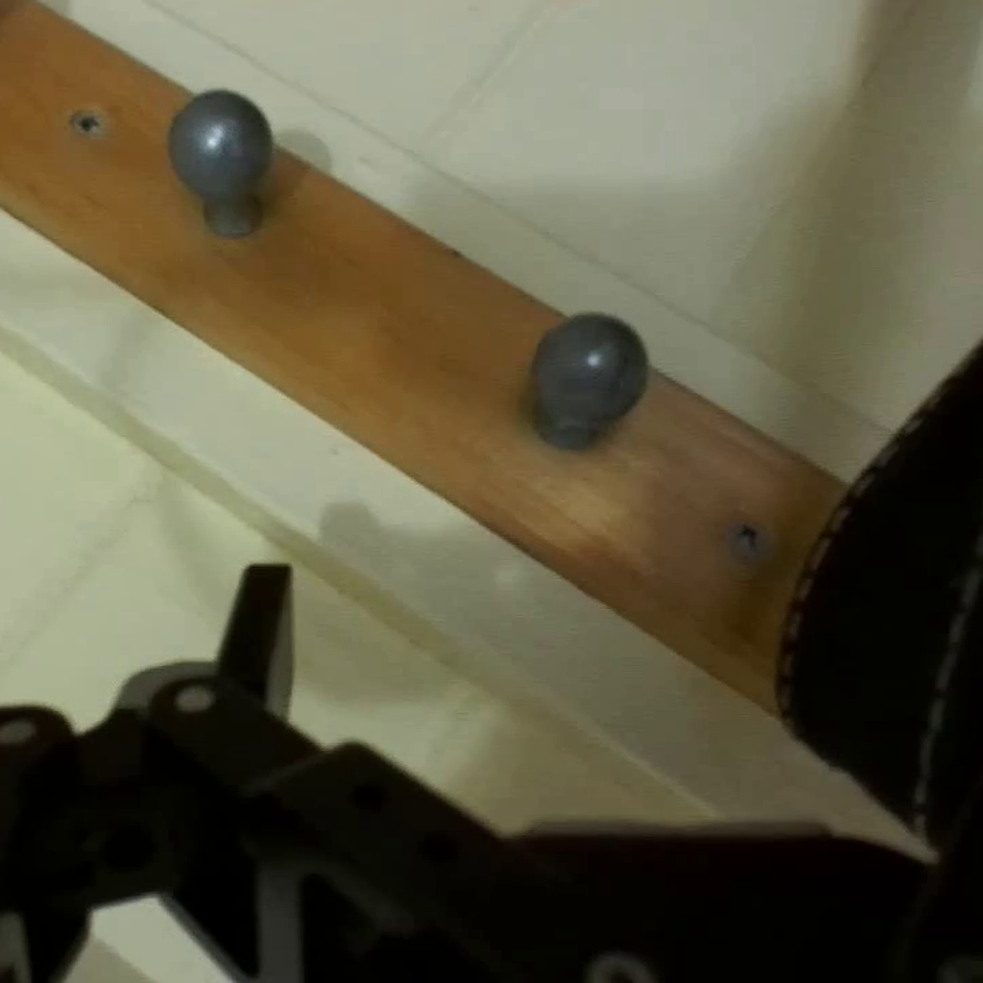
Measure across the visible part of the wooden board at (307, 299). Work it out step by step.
Real size ≈ 4.4 cm
Opposite edges: (258, 376), (369, 203)
Size in the image = √((369 - 258)² + (376 - 203)²) = 206 px
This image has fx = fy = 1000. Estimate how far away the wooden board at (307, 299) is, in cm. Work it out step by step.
Distance = focal length × real size / size in the image = 1000 × 4.4 / 206 = 21.4 cm
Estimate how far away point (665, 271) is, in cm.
25.4
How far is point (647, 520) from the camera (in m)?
0.187
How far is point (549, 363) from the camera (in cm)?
17.0
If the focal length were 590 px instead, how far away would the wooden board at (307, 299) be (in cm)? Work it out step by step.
Distance = focal length × real size / size in the image = 590 × 4.4 / 206 = 12.6 cm
